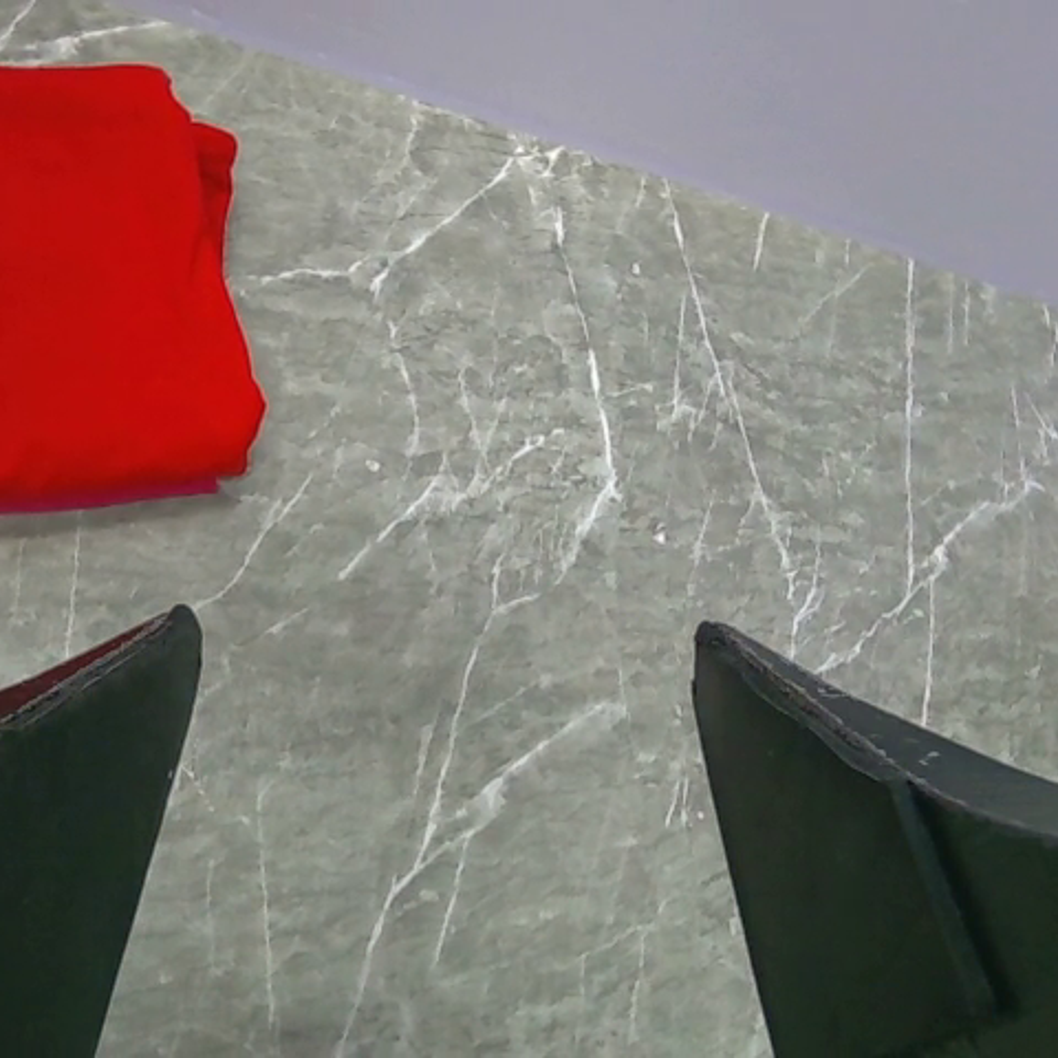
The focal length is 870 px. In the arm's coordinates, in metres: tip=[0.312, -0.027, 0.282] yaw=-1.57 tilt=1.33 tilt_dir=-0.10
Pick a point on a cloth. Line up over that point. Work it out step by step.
Cloth: at (7, 331)
Where the gripper would land: (236, 809)
Error right in the image ≈ -0.124 m
Error up in the image ≈ 0.176 m
Image right, in the arm's axes = (cos(yaw), sin(yaw)) = (cos(-1.57), sin(-1.57)) = (0.001, -1.000)
Image up, in the arm's axes = (-sin(yaw), cos(yaw)) = (1.000, 0.001)
Move = error right × image right + error up × image up = -0.124 × (0.001, -1.000) + 0.176 × (1.000, 0.001) = (0.176, 0.124) m
Target = tip + move = (0.312, -0.027) + (0.176, 0.124) = (0.488, 0.097) m
Length of the move = √(0.176² + 0.124²) = 0.215 m
Lined up before moving (within 0.02 m)? 0.215 ≥ 0.02, so no
